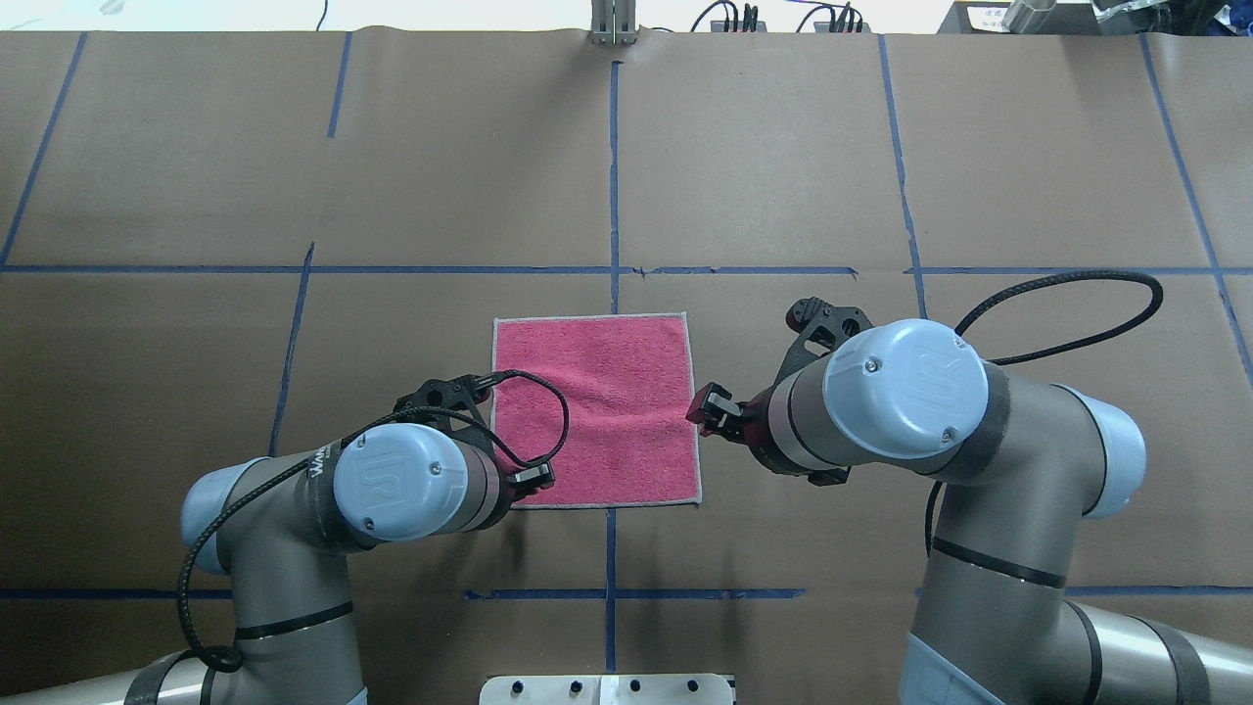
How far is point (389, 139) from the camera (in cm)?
97.2
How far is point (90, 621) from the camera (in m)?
0.737
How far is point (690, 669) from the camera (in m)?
0.729
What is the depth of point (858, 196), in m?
0.941
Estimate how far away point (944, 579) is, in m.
0.412
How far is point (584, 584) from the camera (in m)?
0.762
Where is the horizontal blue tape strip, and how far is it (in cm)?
(5, 267), 89.0 cm
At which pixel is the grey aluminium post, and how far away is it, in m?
(613, 22), 0.989 m
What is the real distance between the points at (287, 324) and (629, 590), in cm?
53.6
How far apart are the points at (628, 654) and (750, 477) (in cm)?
23.8
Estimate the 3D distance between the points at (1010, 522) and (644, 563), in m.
0.445
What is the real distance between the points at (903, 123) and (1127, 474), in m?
0.715
